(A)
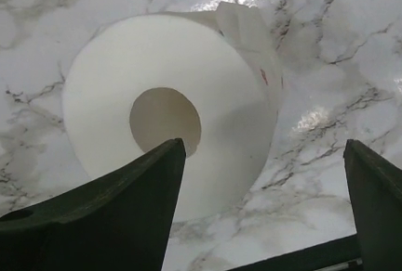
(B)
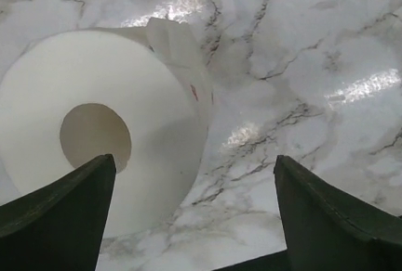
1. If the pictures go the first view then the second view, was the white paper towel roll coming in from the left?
No.
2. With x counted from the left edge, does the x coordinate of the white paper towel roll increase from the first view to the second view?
No.
